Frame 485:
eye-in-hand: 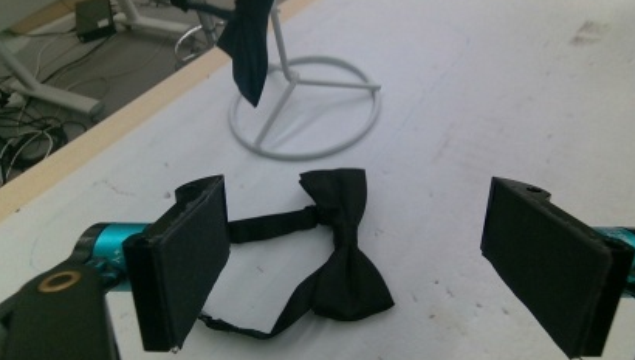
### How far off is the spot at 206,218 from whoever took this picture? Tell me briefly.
The camera is 8.4 cm from the spot at 206,218.

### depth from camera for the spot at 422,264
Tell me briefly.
The camera is 20.7 cm from the spot at 422,264.

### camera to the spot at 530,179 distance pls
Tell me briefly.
Depth: 23.6 cm.

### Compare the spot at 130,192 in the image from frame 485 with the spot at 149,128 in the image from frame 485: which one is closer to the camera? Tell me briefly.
I'd say the spot at 130,192 in the image from frame 485.

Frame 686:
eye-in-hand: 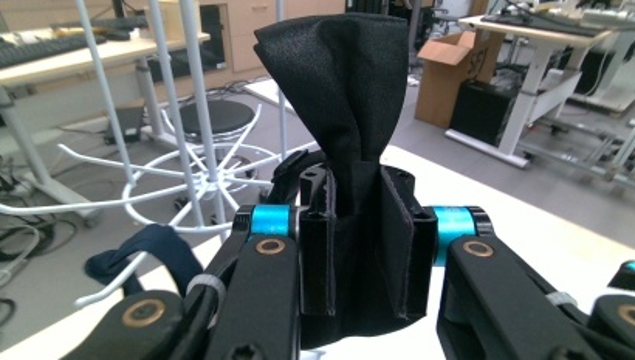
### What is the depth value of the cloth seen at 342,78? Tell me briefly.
About 8.2 cm.

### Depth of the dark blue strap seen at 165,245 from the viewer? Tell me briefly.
16.0 cm or so.

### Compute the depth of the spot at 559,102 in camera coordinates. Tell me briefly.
Approximately 221.2 cm.

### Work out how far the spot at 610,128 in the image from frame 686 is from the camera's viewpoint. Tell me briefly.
It's about 230.5 cm away.

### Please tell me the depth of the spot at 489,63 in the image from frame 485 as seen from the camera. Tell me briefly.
Looks like 31.7 cm.

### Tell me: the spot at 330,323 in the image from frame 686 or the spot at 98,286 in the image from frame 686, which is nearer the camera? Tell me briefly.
The spot at 330,323 in the image from frame 686 sits closer.

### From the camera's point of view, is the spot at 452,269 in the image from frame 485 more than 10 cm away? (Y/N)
Y

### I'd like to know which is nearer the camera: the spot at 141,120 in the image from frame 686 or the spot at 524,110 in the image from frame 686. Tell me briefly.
Looks like the spot at 524,110 in the image from frame 686.

